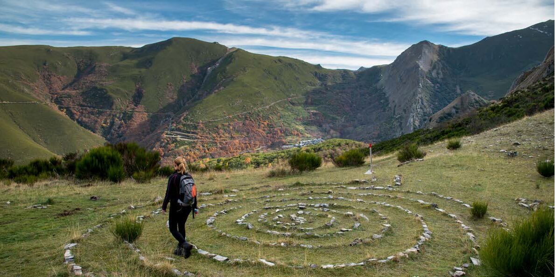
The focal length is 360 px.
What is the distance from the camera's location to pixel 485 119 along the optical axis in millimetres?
31172

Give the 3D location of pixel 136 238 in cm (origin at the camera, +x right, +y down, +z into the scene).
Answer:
(-314, 223, 800)

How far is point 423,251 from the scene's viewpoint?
7109 mm

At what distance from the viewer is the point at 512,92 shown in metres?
44.3

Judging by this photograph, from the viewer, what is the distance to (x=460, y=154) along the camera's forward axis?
18188mm

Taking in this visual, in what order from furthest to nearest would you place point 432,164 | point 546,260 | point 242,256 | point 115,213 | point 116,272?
1. point 432,164
2. point 115,213
3. point 242,256
4. point 116,272
5. point 546,260

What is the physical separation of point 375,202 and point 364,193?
5.05 ft

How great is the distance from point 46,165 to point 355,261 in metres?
20.8

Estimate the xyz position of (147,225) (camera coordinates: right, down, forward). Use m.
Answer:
(-3.48, 2.32, 9.60)

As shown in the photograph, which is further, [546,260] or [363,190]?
[363,190]

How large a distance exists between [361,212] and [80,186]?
1245cm

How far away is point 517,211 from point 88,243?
425 inches

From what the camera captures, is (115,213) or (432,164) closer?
(115,213)

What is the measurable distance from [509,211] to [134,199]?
40.3 ft

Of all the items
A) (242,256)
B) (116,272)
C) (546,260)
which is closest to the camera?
(546,260)

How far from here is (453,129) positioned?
32.2 m

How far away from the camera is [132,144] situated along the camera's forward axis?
21.7 m

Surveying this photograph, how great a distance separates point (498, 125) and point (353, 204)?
19.1 meters

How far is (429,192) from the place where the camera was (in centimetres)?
1282

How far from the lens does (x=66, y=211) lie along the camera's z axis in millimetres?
11336

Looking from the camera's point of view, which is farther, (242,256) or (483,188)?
(483,188)

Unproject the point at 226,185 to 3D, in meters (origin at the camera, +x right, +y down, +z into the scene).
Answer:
(-2.42, 2.23, 16.94)

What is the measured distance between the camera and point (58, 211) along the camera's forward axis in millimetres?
11359
